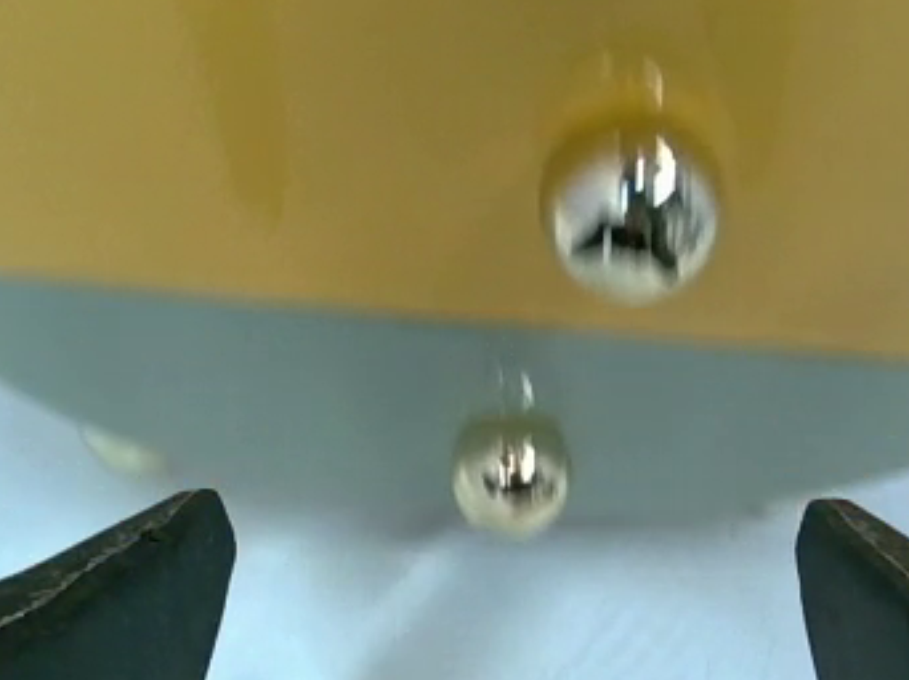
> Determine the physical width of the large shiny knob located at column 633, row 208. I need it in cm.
~2.1 cm
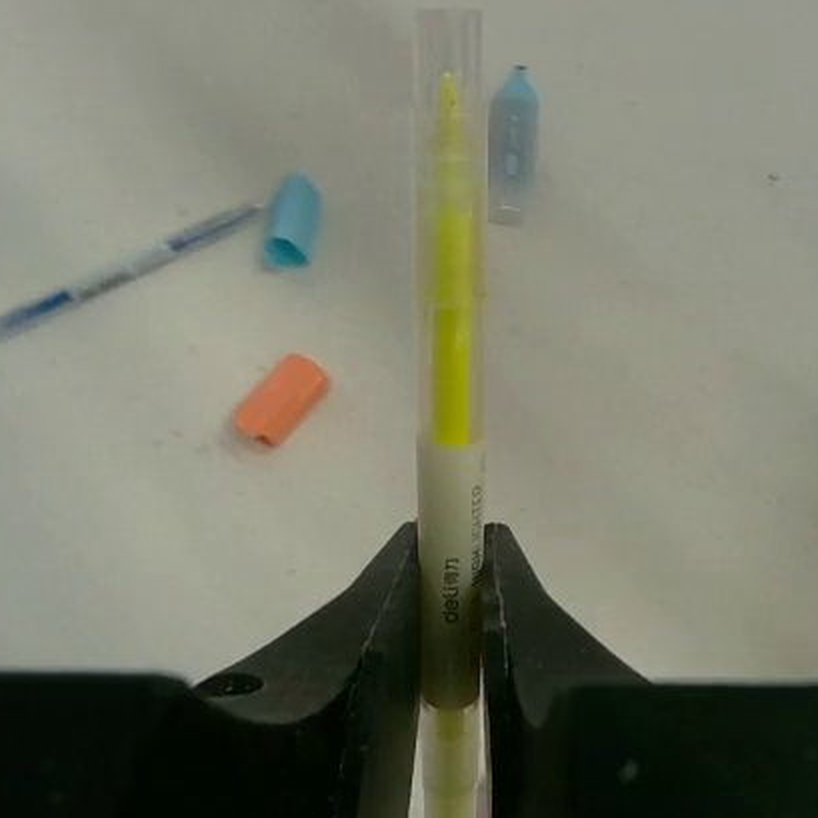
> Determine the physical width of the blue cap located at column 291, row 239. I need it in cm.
~2.4 cm
